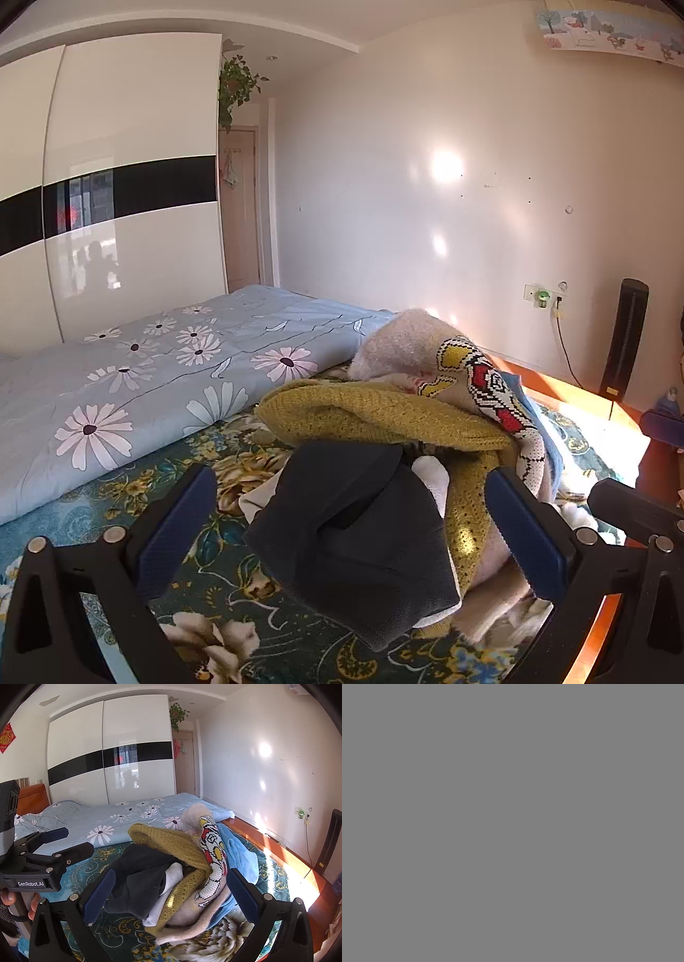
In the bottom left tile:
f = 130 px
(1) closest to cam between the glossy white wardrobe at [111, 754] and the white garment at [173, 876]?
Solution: the white garment
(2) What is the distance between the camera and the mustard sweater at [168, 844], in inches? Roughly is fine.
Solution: 12 inches
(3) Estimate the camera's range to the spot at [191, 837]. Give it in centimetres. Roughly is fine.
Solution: 36 centimetres
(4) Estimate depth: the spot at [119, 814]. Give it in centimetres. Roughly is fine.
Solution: 110 centimetres
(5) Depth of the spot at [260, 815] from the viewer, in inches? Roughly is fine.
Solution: 64 inches
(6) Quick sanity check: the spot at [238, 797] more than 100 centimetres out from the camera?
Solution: yes
